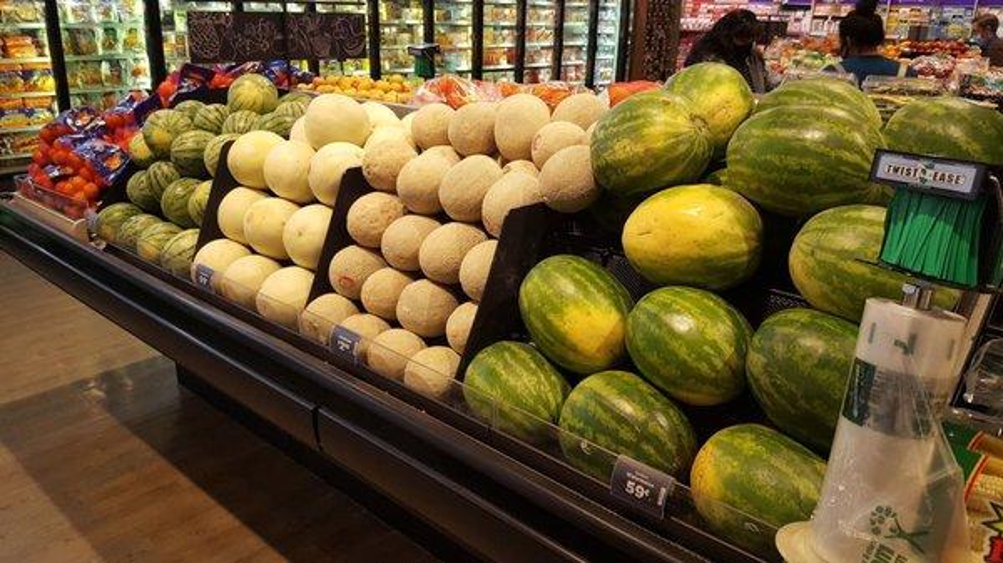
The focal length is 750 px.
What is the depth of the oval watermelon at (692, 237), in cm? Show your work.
Edges: (621, 236), (763, 236)
True span ~ 23.1 cm
Span in pixels = 763 - 621 = 142 px
Distance from the camera = focal length * true span / span in pixels = 750 * 23.1 / 142 = 122.0 cm
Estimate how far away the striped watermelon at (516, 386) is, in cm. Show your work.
Edges: (466, 367), (561, 407)
True span ~ 18.7 cm
Span in pixels = sqrt((561 - 466)**2 + (407 - 367)**2) = 103 px
Distance from the camera = focal length * true span / span in pixels = 750 * 18.7 / 103 = 136.2 cm
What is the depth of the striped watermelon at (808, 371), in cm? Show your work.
Edges: (815, 309), (783, 432)
True span ~ 17.6 cm
Span in pixels = sqrt((815 - 783)**2 + (432 - 309)**2) = 127 px
Distance from the camera = focal length * true span / span in pixels = 750 * 17.6 / 127 = 103.9 cm
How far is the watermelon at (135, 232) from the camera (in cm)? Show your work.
Edges: (149, 214), (119, 246)
True span ~ 15.0 cm
Span in pixels = sqrt((149 - 119)**2 + (246 - 214)**2) = 44 px
Distance from the camera = focal length * true span / span in pixels = 750 * 15.0 / 44 = 255.7 cm
